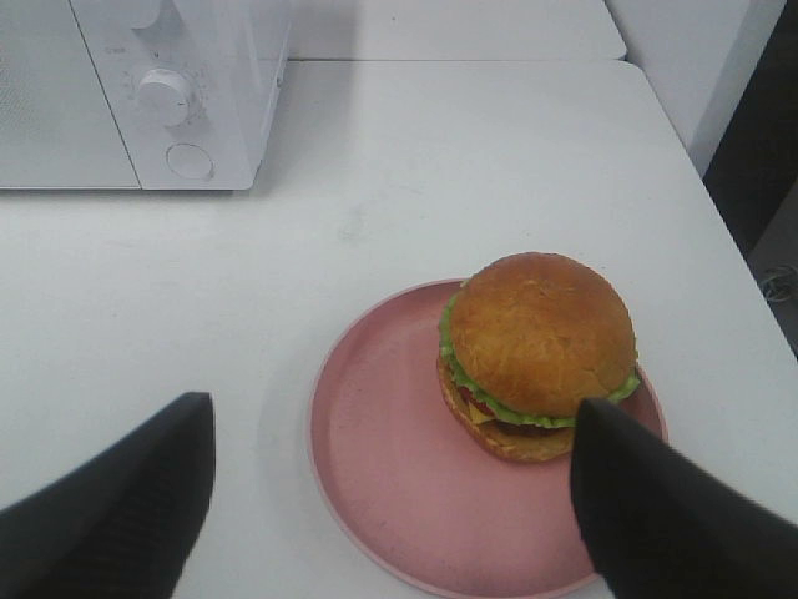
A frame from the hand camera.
The approach-axis offset between the TCP and the burger is 184 millimetres.
The side of the gripper that the burger is on is the right.
In the wrist camera image, pointing straight at the round pink plate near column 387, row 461 requires the gripper to move down.
The TCP must translate sideways to align with the round pink plate, by 3 millimetres to the left.
